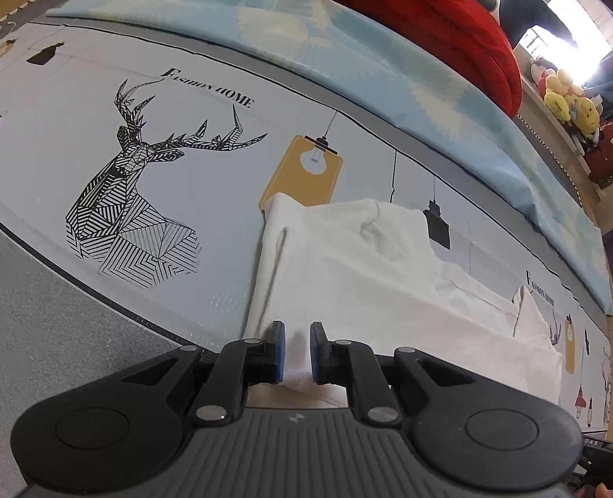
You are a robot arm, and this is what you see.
Question: Figure out whether the small white garment at (358, 266) or the spot at pixel (390, 53) is nearer the camera.
A. the small white garment at (358, 266)
B. the spot at pixel (390, 53)
Answer: A

Question: what depth is the printed bed sheet at (182, 152) at
A. 0.141 metres
B. 0.245 metres
Answer: B

Question: What is the depth value of the spot at pixel (91, 379)?
A. 0.144 metres
B. 0.218 metres
Answer: A

Question: What's the distance to the light blue quilt at (385, 74) from the camera position?
A. 0.417 metres
B. 0.281 metres
Answer: A

Question: Next: the red blanket at (444, 42) or the spot at pixel (300, 364), which is closer to the camera?
A. the red blanket at (444, 42)
B. the spot at pixel (300, 364)
Answer: B

Question: From this vantage point, how far off is the spot at pixel (175, 215)?
A. 0.218 metres
B. 0.152 metres
C. 0.106 metres
Answer: A

Question: What's the depth of the spot at pixel (250, 191) in this frame?
A. 0.254 metres
B. 0.420 metres
Answer: A

Question: Tell me the distance between the spot at pixel (300, 364) and the light blue quilt at (385, 74).
A. 0.460 metres
B. 0.726 metres
C. 0.291 metres
D. 0.184 metres
Answer: A

